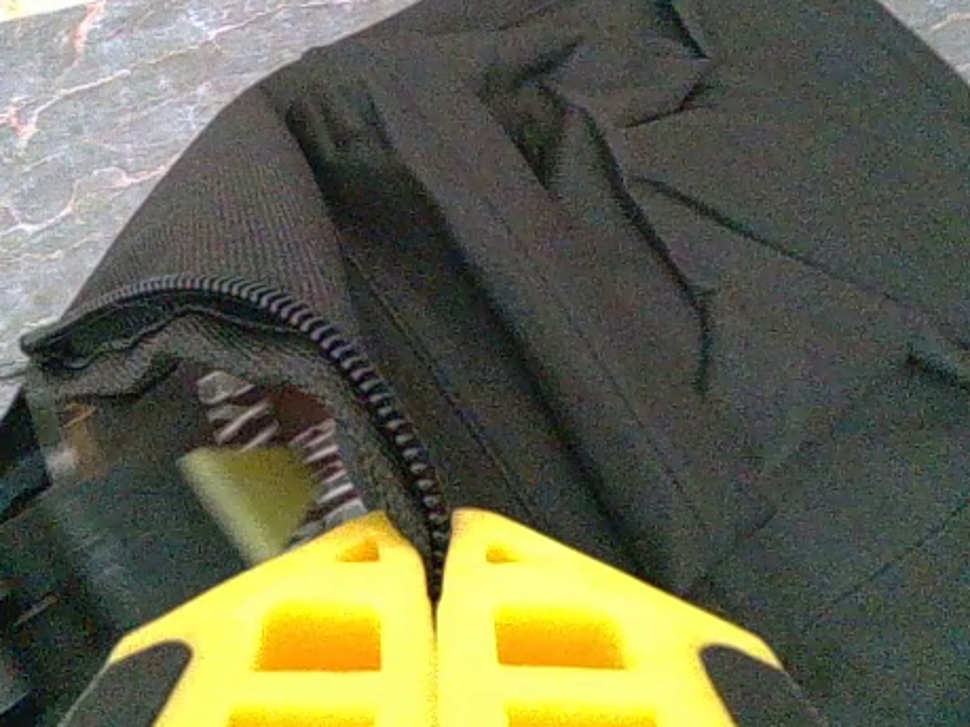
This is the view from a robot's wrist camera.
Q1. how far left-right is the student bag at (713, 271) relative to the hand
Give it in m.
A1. 0.121 right

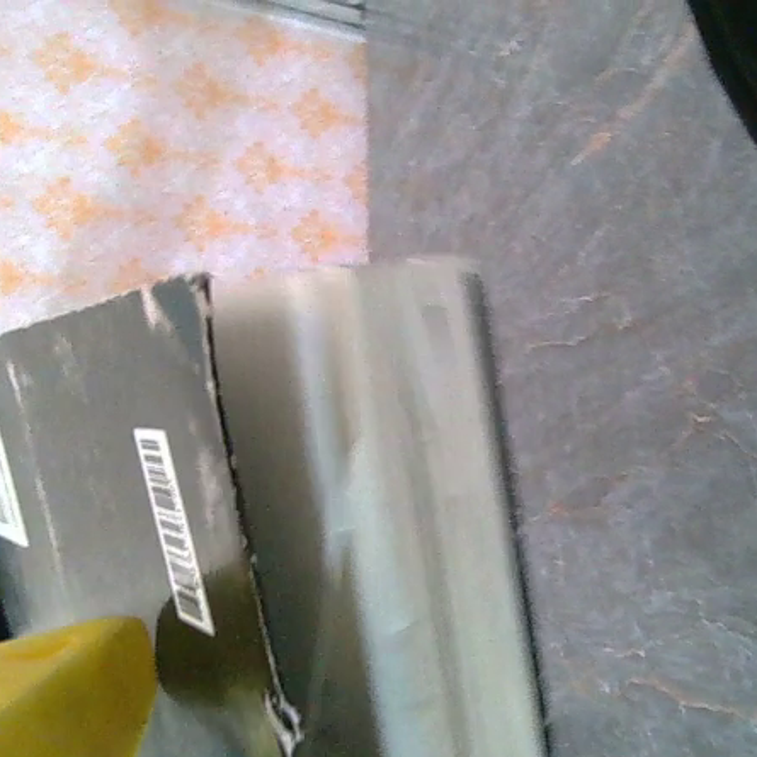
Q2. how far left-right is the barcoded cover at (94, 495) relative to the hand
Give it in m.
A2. 0.057 left

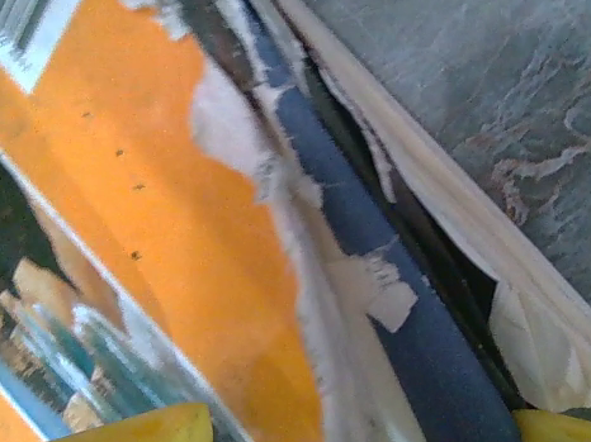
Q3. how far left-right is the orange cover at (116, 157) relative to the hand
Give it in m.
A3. 0.047 left

